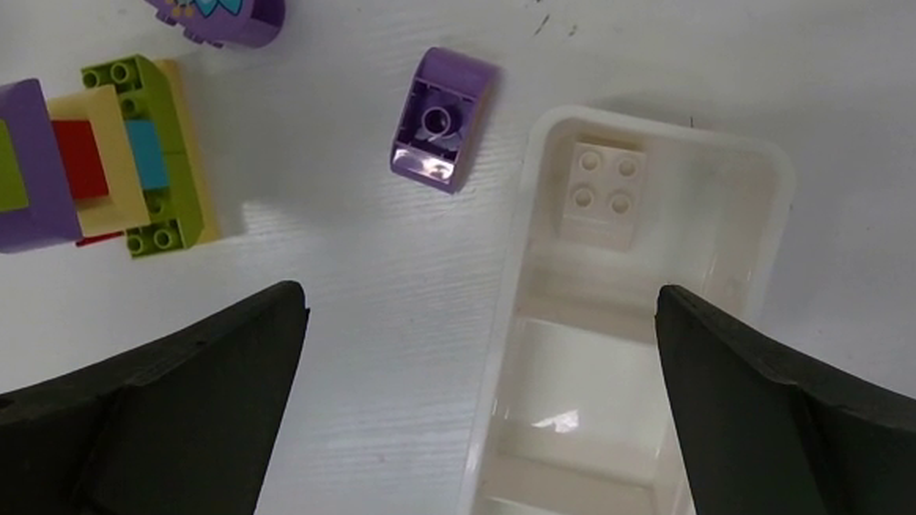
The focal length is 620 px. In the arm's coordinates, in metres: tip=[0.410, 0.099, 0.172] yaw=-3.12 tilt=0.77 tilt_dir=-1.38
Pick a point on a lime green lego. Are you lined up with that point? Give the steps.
Lime green lego: at (3, 180)
Going straight down, the gripper lands at: (527, 242)
Offset right in the picture ≈ -0.174 m
Offset up in the picture ≈ 0.026 m
Picture right, in the arm's axes = (cos(yaw), sin(yaw)) = (cos(-3.12), sin(-3.12)) = (-1.000, -0.022)
Picture up, in the arm's axes = (-sin(yaw), cos(yaw)) = (0.022, -1.000)
Move = offset right × picture right + offset up × picture up = -0.174 × (-1.000, -0.022) + 0.026 × (0.022, -1.000) = (0.175, -0.022) m
New position = tip + move = (0.410, 0.099) + (0.175, -0.022) = (0.585, 0.077) m
Length of the move = √(0.175² + (-0.022)²) = 0.176 m
Lined up (within 0.02 m)? 0.176 ≥ 0.02, so no
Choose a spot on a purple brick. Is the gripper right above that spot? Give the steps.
Purple brick: at (447, 98)
Going straight down, the gripper lands at: (527, 242)
Offset right in the picture ≈ -0.042 m
Offset up in the picture ≈ 0.059 m
Picture right, in the arm's axes = (cos(yaw), sin(yaw)) = (cos(-3.12), sin(-3.12)) = (-1.000, -0.022)
Picture up, in the arm's axes = (-sin(yaw), cos(yaw)) = (0.022, -1.000)
Move = offset right × picture right + offset up × picture up = -0.042 × (-1.000, -0.022) + 0.059 × (0.022, -1.000) = (0.043, -0.058) m
New position = tip + move = (0.410, 0.099) + (0.043, -0.058) = (0.453, 0.041) m
Length of the move = √(0.043² + (-0.058)²) = 0.072 m
Lined up (within 0.02 m)? 0.072 ≥ 0.02, so no
